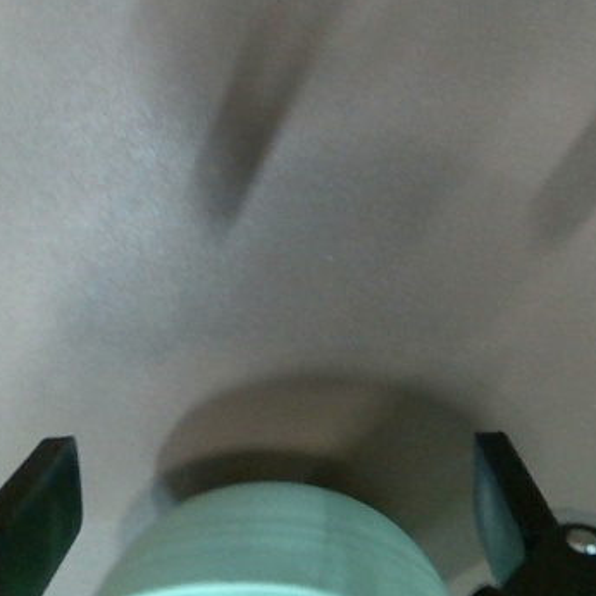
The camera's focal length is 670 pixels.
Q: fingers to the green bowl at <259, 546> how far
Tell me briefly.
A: Measured from the fingertips, the green bowl at <259, 546> is 2.0 inches away.
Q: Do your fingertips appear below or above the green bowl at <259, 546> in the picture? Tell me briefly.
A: In the picture, the fingertips are above the green bowl at <259, 546>.
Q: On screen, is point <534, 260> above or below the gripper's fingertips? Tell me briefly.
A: In the photo, point <534, 260> is above the gripper's fingertips.
